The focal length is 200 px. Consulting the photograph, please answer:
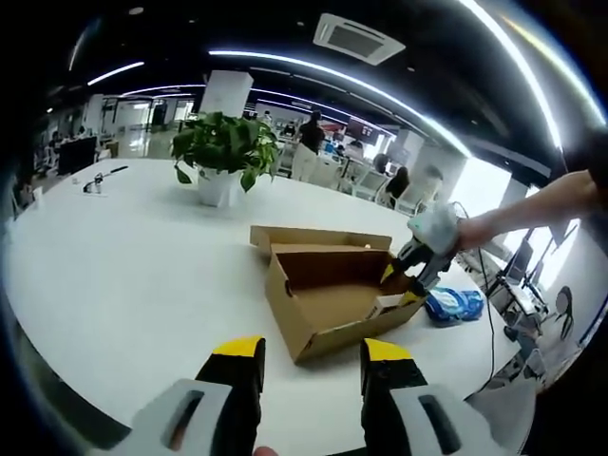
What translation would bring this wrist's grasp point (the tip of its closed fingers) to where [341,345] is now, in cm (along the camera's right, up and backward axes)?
(4.7, -10.0, -15.6)

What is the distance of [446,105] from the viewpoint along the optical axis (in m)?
2.585

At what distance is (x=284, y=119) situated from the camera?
17.271 feet

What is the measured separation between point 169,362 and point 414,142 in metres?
6.372

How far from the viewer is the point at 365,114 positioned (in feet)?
16.464

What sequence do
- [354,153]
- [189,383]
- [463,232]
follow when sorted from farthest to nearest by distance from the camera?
[354,153], [463,232], [189,383]

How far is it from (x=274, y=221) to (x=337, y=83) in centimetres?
484.3

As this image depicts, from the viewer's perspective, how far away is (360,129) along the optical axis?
2.842 m

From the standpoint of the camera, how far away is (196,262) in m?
0.357

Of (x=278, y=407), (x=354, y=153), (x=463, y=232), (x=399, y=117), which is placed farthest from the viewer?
(x=399, y=117)

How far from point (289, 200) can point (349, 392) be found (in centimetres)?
70.7

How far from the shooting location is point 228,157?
0.453m

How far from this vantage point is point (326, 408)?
205mm

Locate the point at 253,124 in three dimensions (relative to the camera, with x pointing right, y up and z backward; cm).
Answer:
(-15.7, 32.2, -43.9)

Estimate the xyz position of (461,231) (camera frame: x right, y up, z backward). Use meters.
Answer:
(0.247, 0.027, -0.266)

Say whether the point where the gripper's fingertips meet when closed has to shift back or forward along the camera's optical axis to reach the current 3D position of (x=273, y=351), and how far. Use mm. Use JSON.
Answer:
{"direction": "forward", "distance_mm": 139}

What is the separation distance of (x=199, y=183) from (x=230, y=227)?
0.628 feet

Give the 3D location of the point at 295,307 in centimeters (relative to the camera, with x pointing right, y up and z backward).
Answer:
(-2.2, -7.7, -25.0)

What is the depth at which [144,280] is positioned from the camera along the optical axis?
0.267 meters

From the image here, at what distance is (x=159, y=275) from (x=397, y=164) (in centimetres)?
396.5

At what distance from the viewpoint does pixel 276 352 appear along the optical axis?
0.264 metres

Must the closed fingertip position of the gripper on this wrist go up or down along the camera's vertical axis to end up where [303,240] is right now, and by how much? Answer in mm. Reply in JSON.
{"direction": "up", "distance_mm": 67}

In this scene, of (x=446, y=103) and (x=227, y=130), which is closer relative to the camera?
(x=227, y=130)

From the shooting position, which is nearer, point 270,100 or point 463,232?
point 463,232

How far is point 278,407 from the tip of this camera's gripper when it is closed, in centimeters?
17.2

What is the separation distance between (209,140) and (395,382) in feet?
1.878

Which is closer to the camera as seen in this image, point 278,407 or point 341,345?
point 278,407
